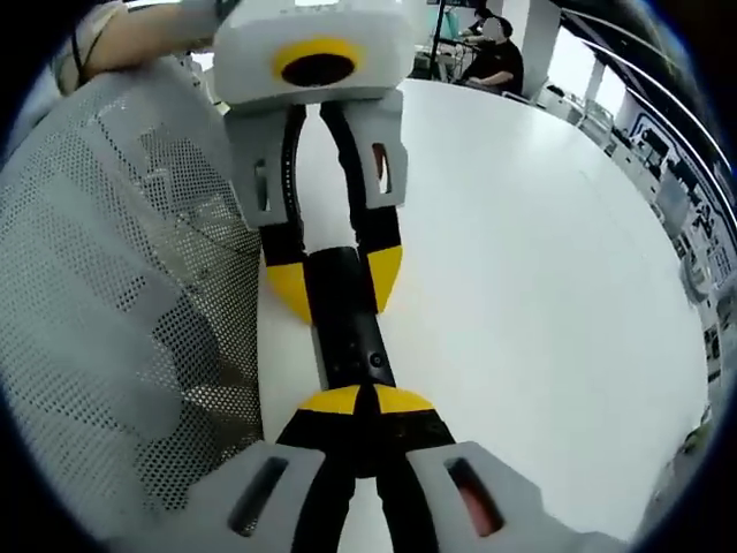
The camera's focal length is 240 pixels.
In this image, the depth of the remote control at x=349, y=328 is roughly 15 centimetres.
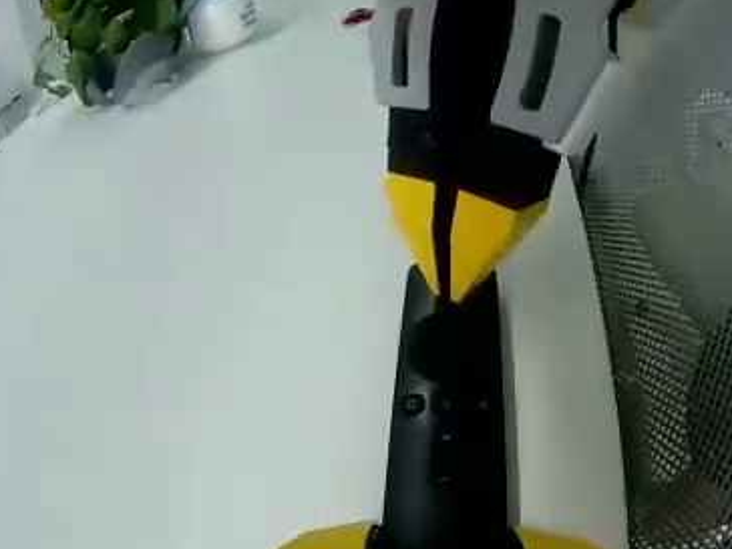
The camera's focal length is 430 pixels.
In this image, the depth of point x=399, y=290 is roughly 19 centimetres.
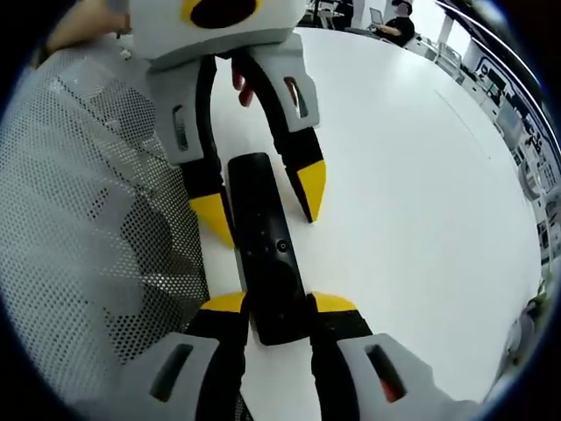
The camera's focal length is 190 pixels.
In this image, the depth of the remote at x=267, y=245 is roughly 13 centimetres.
